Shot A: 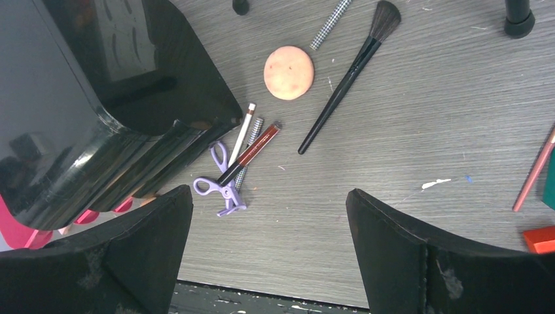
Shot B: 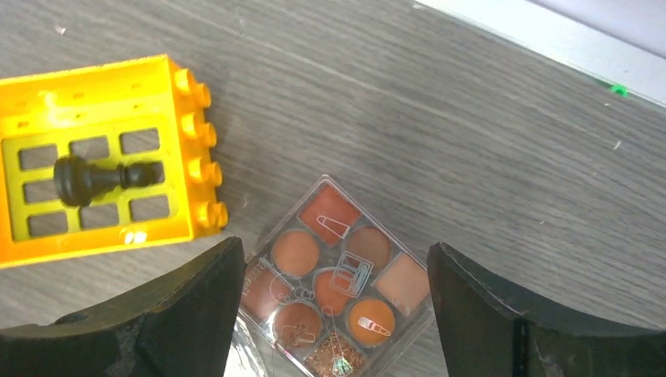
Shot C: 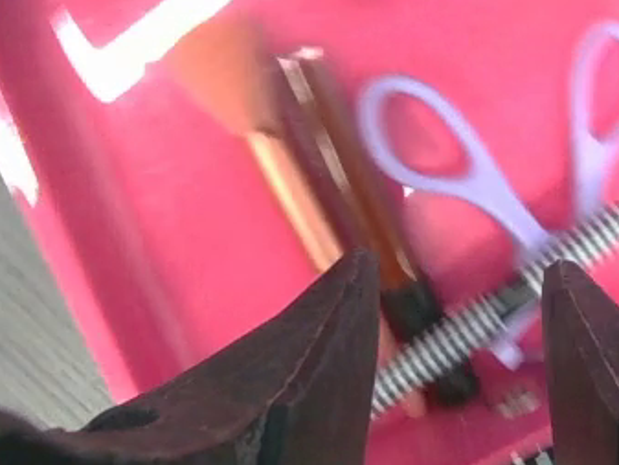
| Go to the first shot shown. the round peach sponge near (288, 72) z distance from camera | 31.3 centimeters. |
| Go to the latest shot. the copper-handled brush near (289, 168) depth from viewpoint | 20.1 centimeters. |
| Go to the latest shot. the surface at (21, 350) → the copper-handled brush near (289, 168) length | 11.9 centimeters. |
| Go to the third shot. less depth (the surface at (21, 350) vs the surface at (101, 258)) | The surface at (101, 258). |
